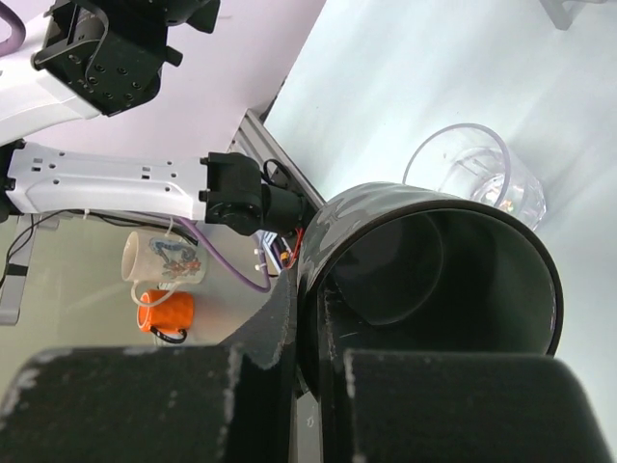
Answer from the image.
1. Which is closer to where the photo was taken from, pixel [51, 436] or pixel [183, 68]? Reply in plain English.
In the depth comparison of pixel [51, 436] and pixel [183, 68], the closer one is pixel [51, 436].
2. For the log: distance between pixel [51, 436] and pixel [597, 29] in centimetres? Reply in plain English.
The distance of pixel [51, 436] from pixel [597, 29] is about 39.7 cm.
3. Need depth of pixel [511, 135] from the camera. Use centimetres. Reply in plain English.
The z-distance from the camera to pixel [511, 135] is 32.9 cm.
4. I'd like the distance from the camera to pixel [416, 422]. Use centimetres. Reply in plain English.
As far as I can tell, pixel [416, 422] is 3.0 cm from the camera.
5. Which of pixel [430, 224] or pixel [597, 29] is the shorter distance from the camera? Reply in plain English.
From the camera's viewpoint, the closer of pixel [430, 224] and pixel [597, 29] is pixel [430, 224].
